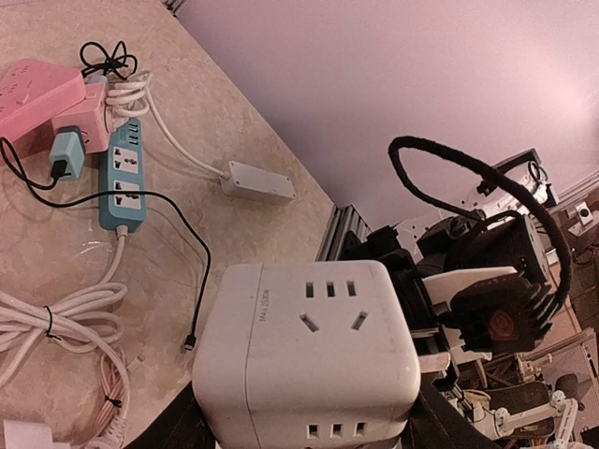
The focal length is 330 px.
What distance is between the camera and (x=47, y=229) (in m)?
0.270

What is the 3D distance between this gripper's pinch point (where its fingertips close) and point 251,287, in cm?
3.6

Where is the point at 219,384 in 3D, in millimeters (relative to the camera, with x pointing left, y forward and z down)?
(20, 72, 39)

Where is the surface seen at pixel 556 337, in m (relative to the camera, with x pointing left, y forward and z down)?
(-3.092, 2.998, 1.355)

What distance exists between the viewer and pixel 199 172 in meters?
0.495

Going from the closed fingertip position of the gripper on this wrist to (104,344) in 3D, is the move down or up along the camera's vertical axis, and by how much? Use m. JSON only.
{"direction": "down", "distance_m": 0.053}

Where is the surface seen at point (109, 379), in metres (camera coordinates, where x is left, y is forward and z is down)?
(0.181, 0.255, 0.147)

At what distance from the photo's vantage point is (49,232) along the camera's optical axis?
0.890 feet

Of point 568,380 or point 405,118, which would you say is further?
point 568,380

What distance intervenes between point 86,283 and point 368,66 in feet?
2.289

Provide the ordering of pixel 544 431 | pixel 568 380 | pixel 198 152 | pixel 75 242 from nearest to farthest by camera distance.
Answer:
pixel 75 242 < pixel 198 152 < pixel 544 431 < pixel 568 380

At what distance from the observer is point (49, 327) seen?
20.7 centimetres

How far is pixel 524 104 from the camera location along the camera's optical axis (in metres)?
0.625

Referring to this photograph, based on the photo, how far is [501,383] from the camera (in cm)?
281.7

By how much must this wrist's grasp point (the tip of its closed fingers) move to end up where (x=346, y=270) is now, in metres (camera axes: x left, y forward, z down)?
(-0.013, 0.005, -0.037)

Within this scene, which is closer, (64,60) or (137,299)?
(137,299)

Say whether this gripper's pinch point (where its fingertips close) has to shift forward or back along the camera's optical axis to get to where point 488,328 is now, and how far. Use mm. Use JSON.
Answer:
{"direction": "forward", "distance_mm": 47}

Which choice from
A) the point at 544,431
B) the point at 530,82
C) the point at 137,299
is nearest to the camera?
the point at 137,299

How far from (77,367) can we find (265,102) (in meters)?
0.729

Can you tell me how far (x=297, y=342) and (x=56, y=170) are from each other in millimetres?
303

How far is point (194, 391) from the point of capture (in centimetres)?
7.4

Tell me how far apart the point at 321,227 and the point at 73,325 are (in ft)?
1.801

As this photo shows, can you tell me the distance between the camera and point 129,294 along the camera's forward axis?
0.319 meters

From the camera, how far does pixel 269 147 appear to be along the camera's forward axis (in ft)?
2.307

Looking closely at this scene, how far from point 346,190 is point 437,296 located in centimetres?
70.4

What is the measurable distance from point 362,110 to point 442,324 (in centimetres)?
66.4

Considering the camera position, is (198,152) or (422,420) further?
(198,152)
